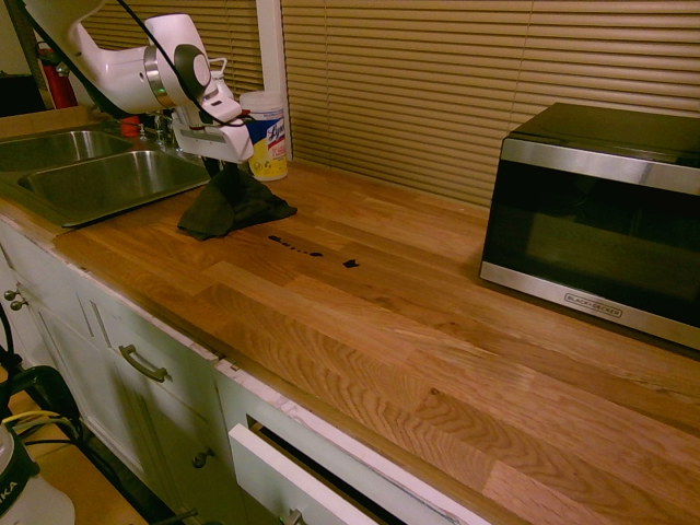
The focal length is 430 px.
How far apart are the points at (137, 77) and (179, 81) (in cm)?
6.3
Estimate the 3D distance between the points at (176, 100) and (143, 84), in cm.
4.9
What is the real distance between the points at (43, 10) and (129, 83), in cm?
16.2
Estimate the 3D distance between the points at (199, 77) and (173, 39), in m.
0.064
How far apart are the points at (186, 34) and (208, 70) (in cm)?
6.2
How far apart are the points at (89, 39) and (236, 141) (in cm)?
25.7
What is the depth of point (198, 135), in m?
0.842
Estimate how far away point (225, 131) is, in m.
0.769
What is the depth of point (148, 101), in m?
0.678
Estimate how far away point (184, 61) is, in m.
0.657
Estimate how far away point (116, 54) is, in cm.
66.4
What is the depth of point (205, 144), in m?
0.844
